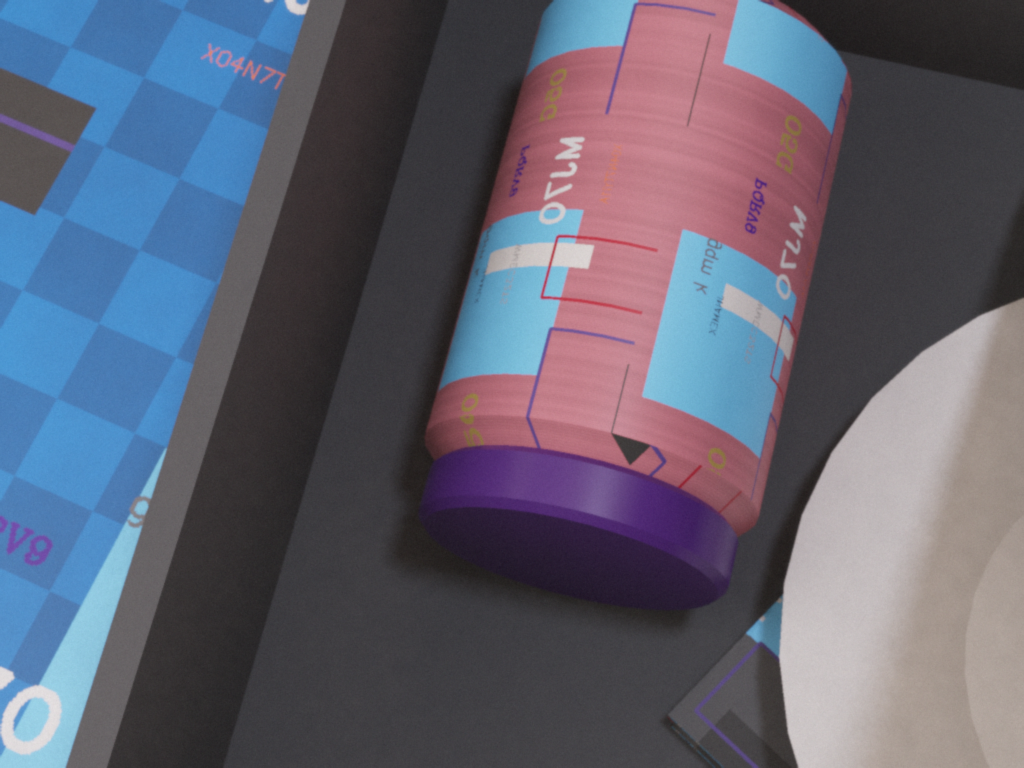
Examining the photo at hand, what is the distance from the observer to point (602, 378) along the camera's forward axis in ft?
1.528

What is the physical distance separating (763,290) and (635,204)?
0.036m

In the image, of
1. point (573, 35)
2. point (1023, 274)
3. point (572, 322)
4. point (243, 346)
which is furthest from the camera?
point (1023, 274)

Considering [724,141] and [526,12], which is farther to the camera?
[526,12]

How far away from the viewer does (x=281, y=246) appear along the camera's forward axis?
17.69 inches

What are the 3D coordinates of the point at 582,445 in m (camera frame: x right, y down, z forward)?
(0.015, 0.013, 0.464)

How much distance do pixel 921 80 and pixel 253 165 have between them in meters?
0.184

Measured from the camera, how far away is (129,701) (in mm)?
409

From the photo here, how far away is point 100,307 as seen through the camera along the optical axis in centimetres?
56.3

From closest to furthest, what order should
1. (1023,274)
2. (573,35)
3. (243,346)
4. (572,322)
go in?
(243,346)
(572,322)
(573,35)
(1023,274)

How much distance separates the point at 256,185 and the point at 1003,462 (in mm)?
202

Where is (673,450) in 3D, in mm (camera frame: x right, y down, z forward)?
(35, 15, 464)

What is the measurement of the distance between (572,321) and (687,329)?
0.026 m

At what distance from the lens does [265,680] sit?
52.6cm

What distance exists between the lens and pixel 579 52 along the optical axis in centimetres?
50.2

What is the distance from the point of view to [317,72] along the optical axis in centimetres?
45.1

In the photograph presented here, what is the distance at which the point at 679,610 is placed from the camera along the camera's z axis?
20.89 inches

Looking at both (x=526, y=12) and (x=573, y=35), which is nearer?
(x=573, y=35)

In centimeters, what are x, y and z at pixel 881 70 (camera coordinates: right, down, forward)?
(10.1, -8.6, 57.9)

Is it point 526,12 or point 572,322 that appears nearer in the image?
point 572,322

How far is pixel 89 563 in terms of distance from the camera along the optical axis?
1.771 ft

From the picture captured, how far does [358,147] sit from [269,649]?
0.127 meters

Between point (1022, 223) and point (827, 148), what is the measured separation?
0.269ft
